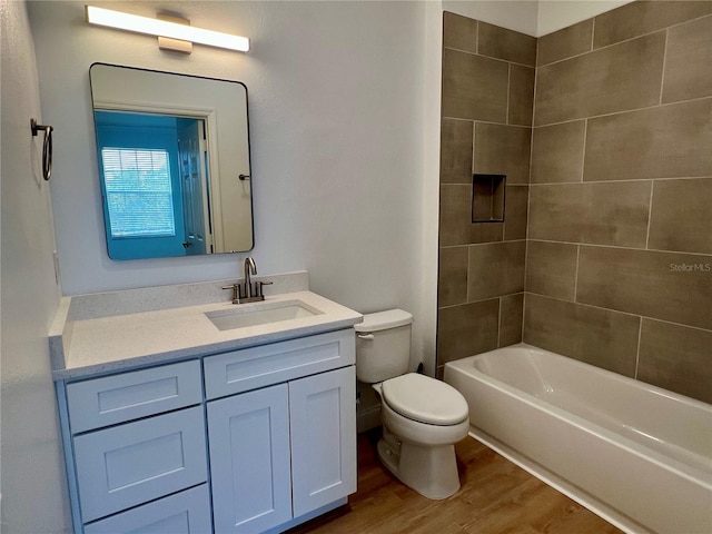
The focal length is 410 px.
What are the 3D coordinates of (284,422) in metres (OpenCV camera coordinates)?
(-0.27, 0.59, 1.55)

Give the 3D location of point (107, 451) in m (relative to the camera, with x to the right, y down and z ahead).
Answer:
(-0.76, 0.56, 1.25)

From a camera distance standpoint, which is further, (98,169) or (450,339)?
(450,339)

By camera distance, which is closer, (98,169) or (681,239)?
(98,169)

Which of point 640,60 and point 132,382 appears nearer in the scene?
point 132,382

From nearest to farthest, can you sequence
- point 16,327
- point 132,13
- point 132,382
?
point 16,327 < point 132,382 < point 132,13

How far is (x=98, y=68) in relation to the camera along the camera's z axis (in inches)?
60.7

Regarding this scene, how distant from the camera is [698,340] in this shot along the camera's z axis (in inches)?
78.7

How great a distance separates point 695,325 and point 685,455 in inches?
24.7

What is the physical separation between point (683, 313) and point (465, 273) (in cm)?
109

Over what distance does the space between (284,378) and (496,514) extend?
1.15 meters

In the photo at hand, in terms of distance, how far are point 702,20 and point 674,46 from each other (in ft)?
0.42

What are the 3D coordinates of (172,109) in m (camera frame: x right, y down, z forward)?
(-0.76, -0.65, 1.70)

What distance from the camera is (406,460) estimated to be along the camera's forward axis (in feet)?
6.55

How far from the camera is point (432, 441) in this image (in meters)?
1.78

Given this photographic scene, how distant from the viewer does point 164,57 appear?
1660mm

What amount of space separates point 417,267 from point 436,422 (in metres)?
1.00

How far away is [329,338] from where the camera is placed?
1.62 m

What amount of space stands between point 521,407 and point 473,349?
59cm

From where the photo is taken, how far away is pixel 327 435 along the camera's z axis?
1668mm

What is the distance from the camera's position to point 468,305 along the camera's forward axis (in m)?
2.57

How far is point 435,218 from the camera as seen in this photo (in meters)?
2.39

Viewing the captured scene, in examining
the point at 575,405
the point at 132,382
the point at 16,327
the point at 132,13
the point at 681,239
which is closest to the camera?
the point at 16,327
